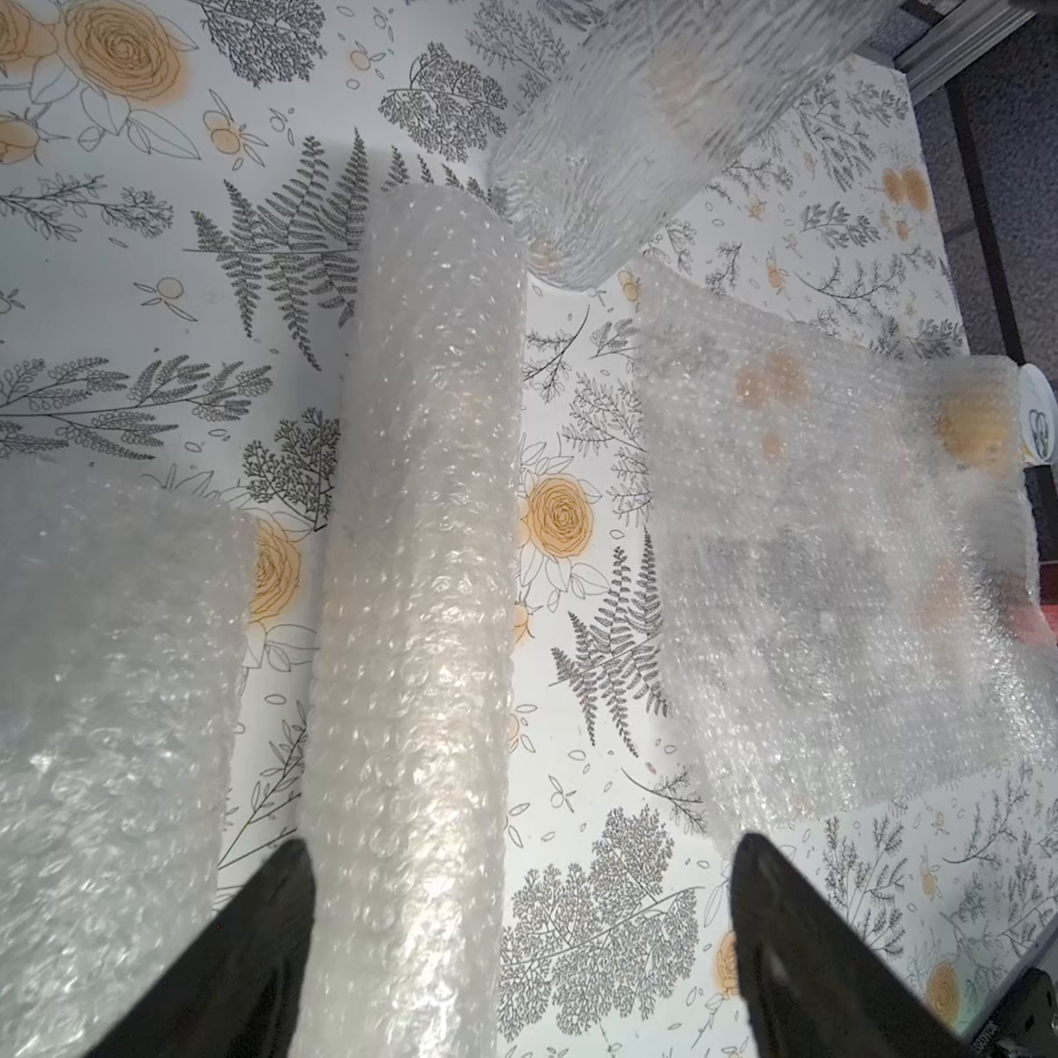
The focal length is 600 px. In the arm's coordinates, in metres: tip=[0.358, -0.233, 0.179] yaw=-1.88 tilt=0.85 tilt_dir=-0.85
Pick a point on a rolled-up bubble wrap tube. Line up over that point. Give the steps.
Rolled-up bubble wrap tube: pixel (404, 784)
Spot straight below the gripper: (339, 768)
Offset right in the picture ≈ 0.016 m
Offset up in the picture ≈ -0.004 m
Picture right, in the arm's axes = (cos(yaw), sin(yaw)) = (cos(-1.88), sin(-1.88)) = (-0.304, -0.953)
Picture up, in the arm's axes = (-sin(yaw), cos(yaw)) = (0.953, -0.304)
Move = offset right × picture right + offset up × picture up = 0.016 × (-0.304, -0.953) + (-0.004) × (0.953, -0.304) = (-0.009, -0.014) m
Goal = tip + move = (0.358, -0.233) + (-0.009, -0.014) = (0.349, -0.247) m
Length of the move = √((-0.009)² + (-0.014)²) = 0.017 m
Already lined up (within 0.02 m)? 0.017 < 0.02, so yes
